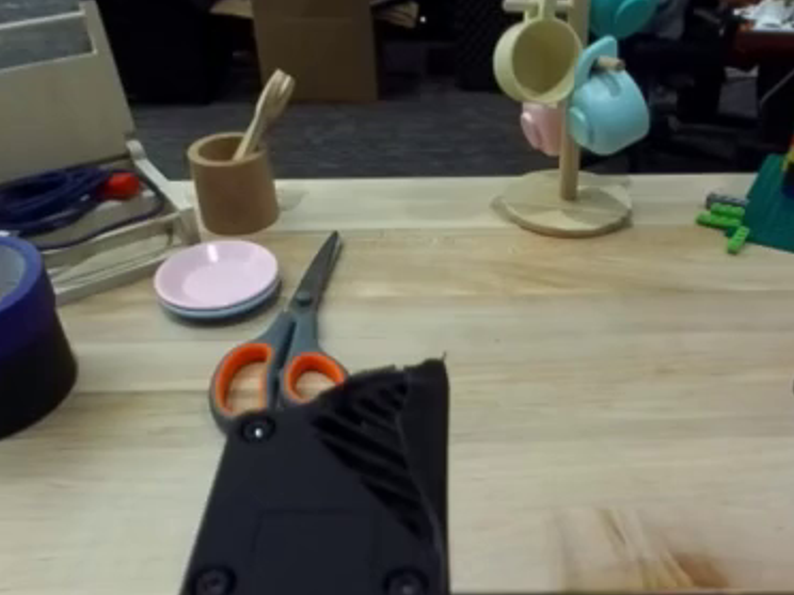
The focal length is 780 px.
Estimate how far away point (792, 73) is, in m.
1.433
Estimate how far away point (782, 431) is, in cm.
41.5
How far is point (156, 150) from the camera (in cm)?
279.8
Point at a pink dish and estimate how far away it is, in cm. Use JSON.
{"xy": [214, 274], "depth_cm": 52.7}
